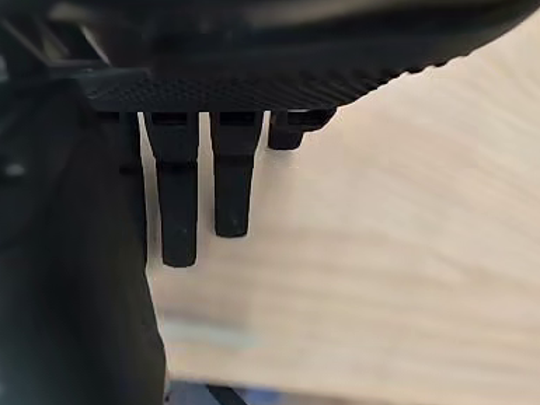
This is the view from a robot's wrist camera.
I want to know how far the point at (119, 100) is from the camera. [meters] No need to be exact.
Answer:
~0.08 m
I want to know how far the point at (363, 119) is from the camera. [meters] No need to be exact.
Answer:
~0.23 m
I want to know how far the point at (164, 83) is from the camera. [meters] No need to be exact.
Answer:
~0.07 m
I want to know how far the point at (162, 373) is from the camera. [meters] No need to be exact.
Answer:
~0.07 m
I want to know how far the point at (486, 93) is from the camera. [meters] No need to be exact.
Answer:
~0.26 m
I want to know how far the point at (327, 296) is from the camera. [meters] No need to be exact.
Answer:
~0.23 m
